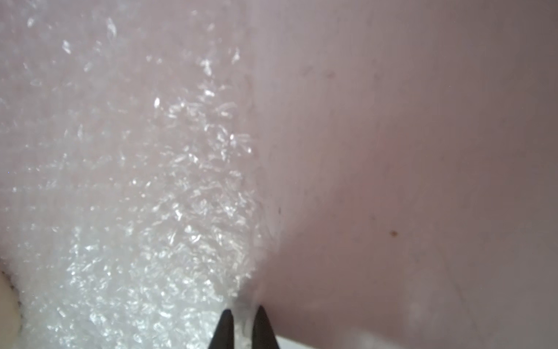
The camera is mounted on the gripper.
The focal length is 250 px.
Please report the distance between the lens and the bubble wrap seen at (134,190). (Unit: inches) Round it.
4 inches

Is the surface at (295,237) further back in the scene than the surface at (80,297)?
no

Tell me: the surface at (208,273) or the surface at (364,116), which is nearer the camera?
the surface at (364,116)

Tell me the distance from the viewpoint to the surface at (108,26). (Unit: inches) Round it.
3 inches

